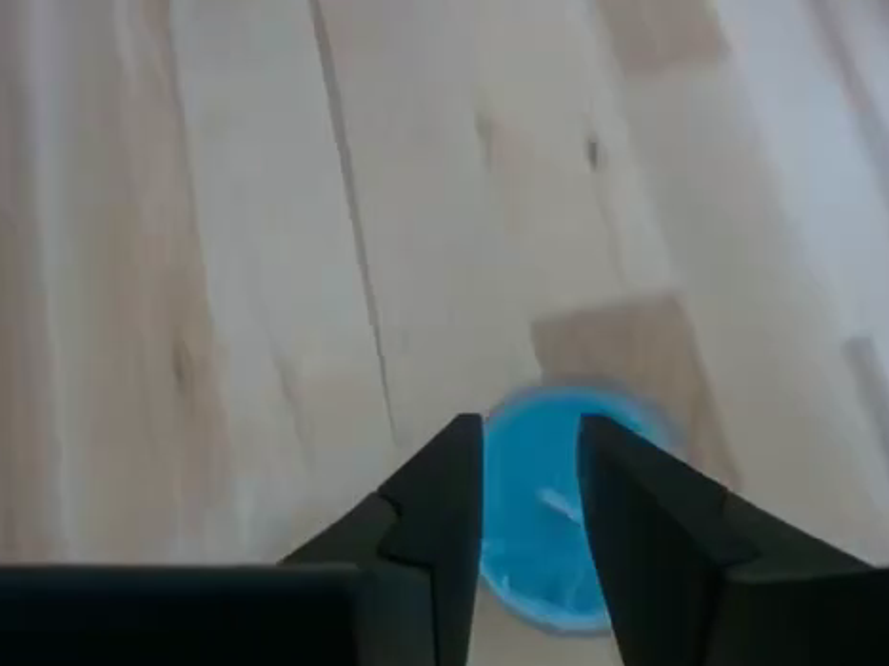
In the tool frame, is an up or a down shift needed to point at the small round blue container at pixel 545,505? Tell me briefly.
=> It's down in the gripper's frame.
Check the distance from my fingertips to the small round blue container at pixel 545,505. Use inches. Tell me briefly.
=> I'd put it at 1.2 inches.
